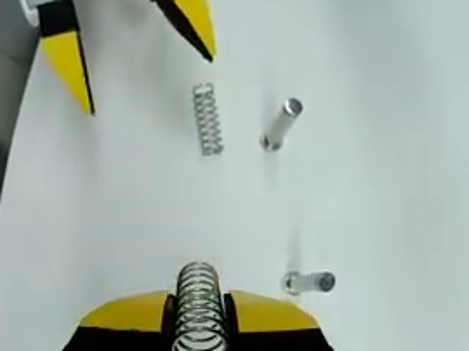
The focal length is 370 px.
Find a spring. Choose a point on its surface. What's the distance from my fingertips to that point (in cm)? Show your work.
Where the fingertips would meet: at (196, 303), depth ≈ 12.5 cm
Spring: at (209, 124), depth ≈ 27.2 cm
Forward = object depth − fingertip depth = 27.2 − 12.5 = 14.7 cm
Right of the fingertips ≈ 1.4 cm
Down from the fingertips ≈ -7.0 cm
Distance = √(forward² + right² + down²) = √(14.7² + 1.4² + (-7.0)²) = 16.3 cm
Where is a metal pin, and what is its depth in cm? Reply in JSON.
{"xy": [273, 139], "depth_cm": 25.3}
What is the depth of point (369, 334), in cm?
21.0
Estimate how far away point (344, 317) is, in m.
0.216
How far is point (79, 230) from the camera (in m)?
0.239
